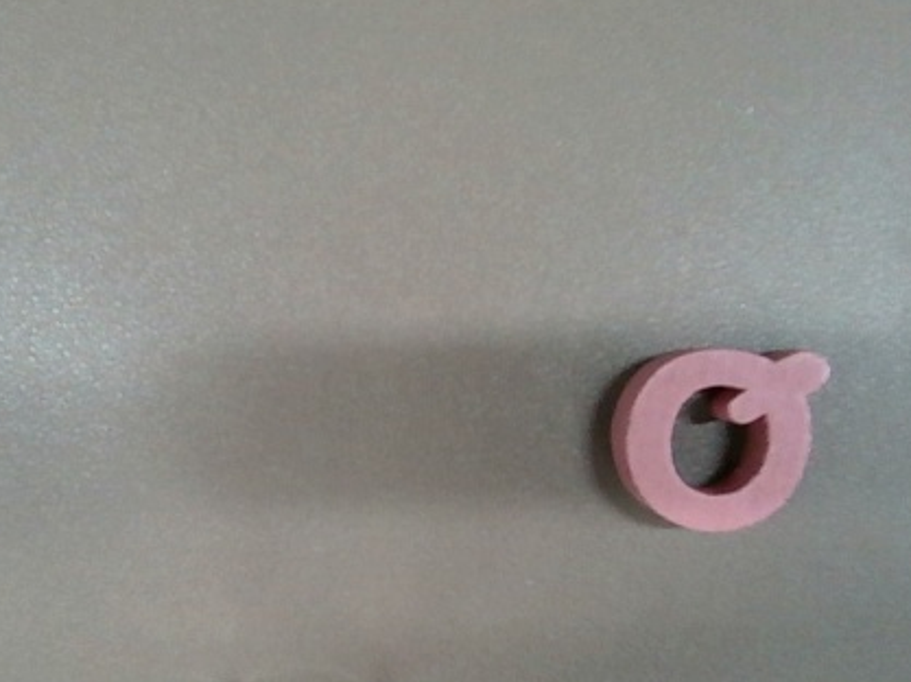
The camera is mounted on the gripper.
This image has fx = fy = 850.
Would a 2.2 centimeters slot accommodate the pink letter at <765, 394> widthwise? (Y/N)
N

